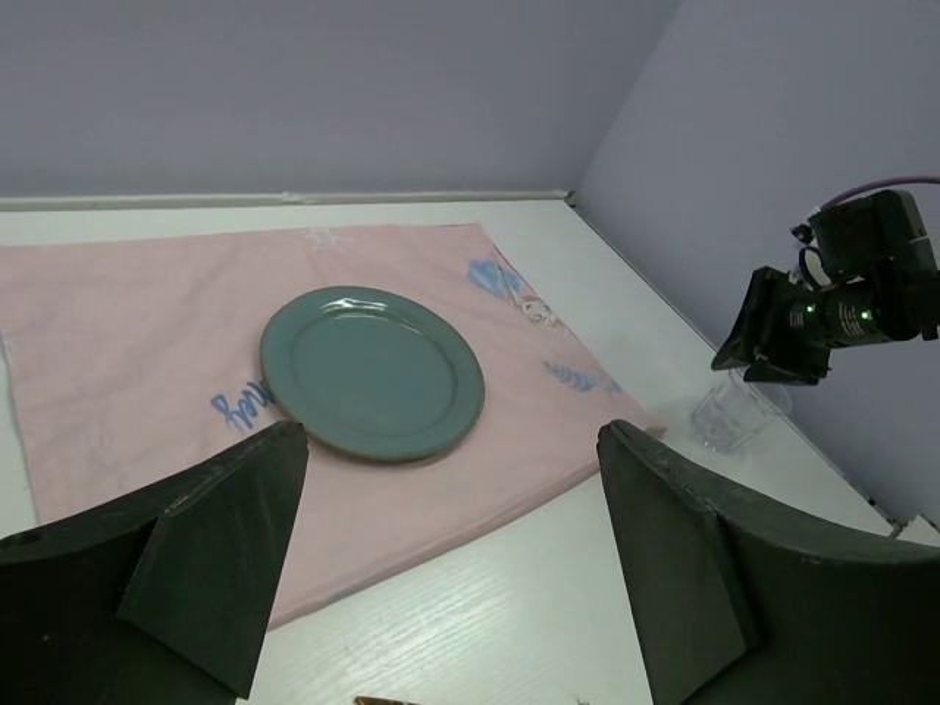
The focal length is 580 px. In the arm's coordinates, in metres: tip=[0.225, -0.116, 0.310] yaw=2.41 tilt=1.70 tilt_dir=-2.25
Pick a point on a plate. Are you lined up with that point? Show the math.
Plate: at (363, 366)
Spot straight below the gripper: below the image
Offset right in the image ≈ -0.001 m
Offset up in the image ≈ 0.307 m
Image right, in the arm's axes = (cos(yaw), sin(yaw)) = (cos(2.41), sin(2.41)) = (-0.744, 0.668)
Image up, in the arm's axes = (-sin(yaw), cos(yaw)) = (-0.668, -0.744)
Move = offset right · image right + offset up · image up = -0.001 · (-0.744, 0.668) + 0.307 · (-0.668, -0.744) = (-0.204, -0.229) m
New position = tip + move = (0.225, -0.116) + (-0.204, -0.229) = (0.021, -0.345) m
Length of the move = √((-0.204)² + (-0.229)²) = 0.307 m
Lined up (within 0.02 m)? 0.307 ≥ 0.02, so no
